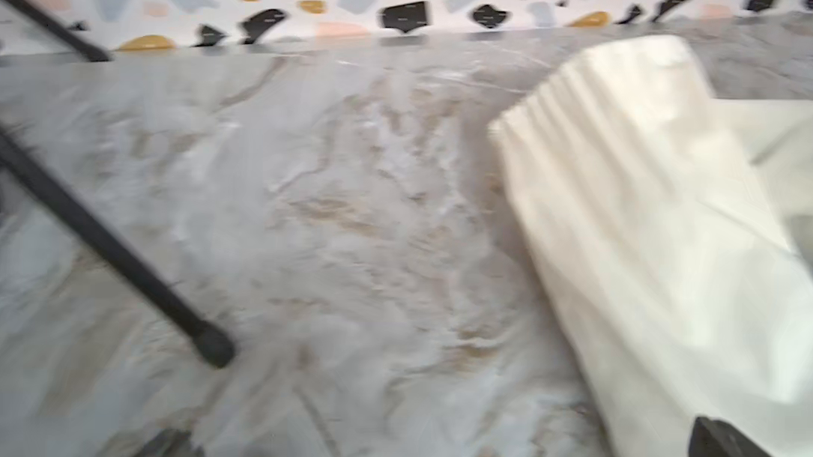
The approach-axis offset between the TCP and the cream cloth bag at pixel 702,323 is 5.4in.
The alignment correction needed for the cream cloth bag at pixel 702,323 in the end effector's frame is 5.3in right and 3.9in down.
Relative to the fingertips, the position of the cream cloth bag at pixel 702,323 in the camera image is higher.
